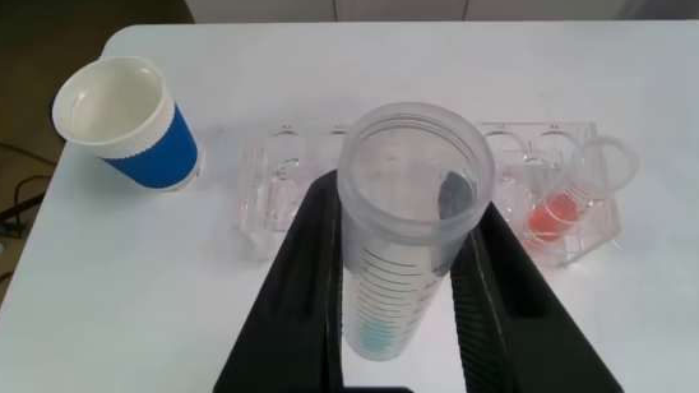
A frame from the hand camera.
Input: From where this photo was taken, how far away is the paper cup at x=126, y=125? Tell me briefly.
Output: Maybe 28.9 centimeters.
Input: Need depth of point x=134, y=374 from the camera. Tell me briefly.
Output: Looks like 29.2 centimeters.
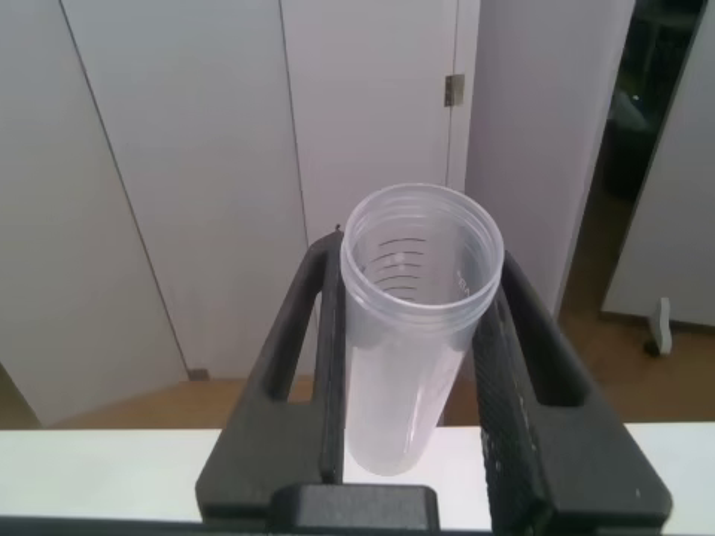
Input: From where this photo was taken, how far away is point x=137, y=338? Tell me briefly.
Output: Maybe 131.3 centimeters.
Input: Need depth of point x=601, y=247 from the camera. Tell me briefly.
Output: Looks like 180.8 centimeters.
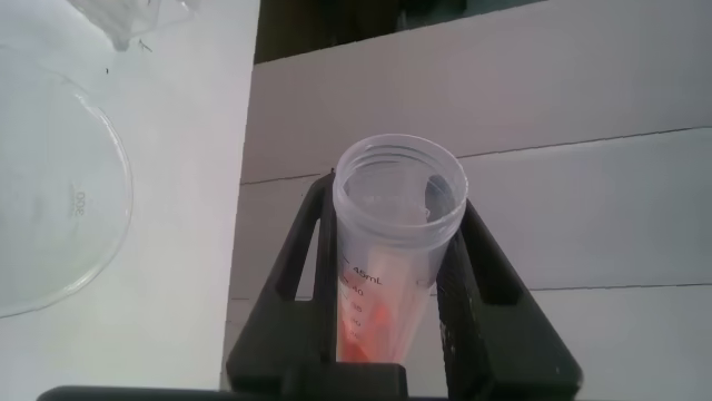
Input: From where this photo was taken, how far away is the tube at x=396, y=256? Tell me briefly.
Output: Maybe 9.7 centimeters.
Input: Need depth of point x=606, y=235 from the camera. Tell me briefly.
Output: Looks like 94.1 centimeters.
